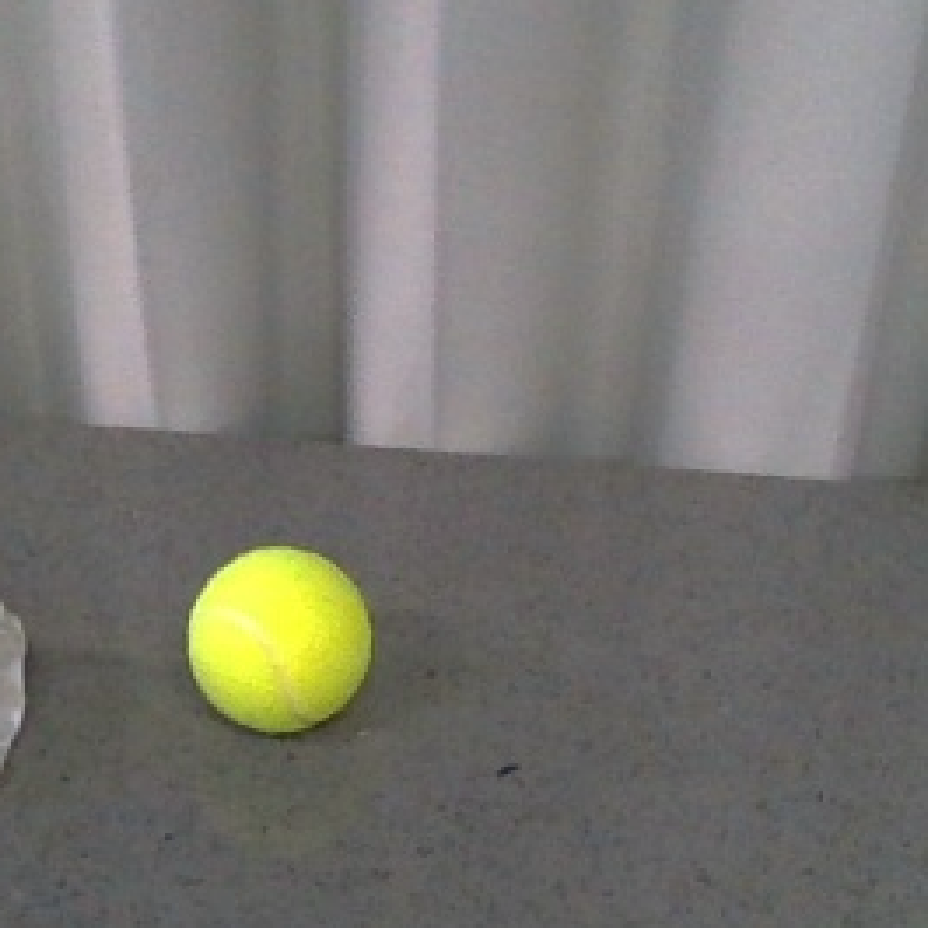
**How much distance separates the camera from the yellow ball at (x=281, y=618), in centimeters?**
50.3

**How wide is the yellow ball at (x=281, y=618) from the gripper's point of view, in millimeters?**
67

